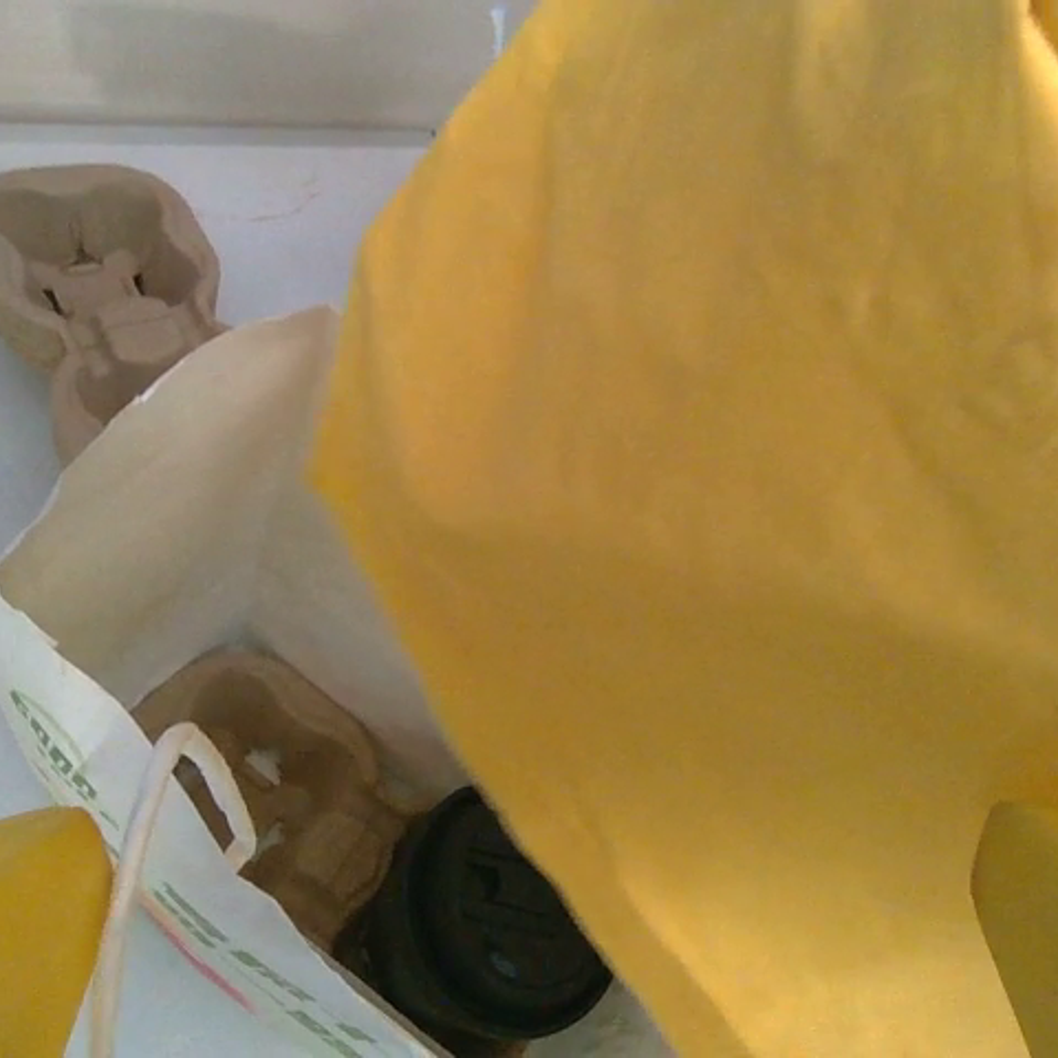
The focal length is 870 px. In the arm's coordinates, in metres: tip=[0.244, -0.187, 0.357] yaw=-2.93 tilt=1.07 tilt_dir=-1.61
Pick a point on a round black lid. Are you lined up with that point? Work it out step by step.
Round black lid: at (512, 957)
Where the gripper would land if it went straight down: (216, 1018)
Offset right in the image ~ 0.080 m
Offset up in the image ~ 0.014 m
Image right, in the arm's axes = (cos(yaw), sin(yaw)) = (cos(-2.93), sin(-2.93)) = (-0.978, -0.210)
Image up, in the arm's axes = (-sin(yaw), cos(yaw)) = (0.210, -0.978)
Move = offset right * image right + offset up * image up = 0.080 * (-0.978, -0.210) + 0.014 * (0.210, -0.978) = (-0.075, -0.030) m
Target = tip + move = (0.244, -0.187) + (-0.075, -0.030) = (0.169, -0.217) m
Length of the move = sqrt((-0.075)**2 + (-0.030)**2) = 0.081 m
Lined up (within 0.02 m)? 0.081 >= 0.02, so no
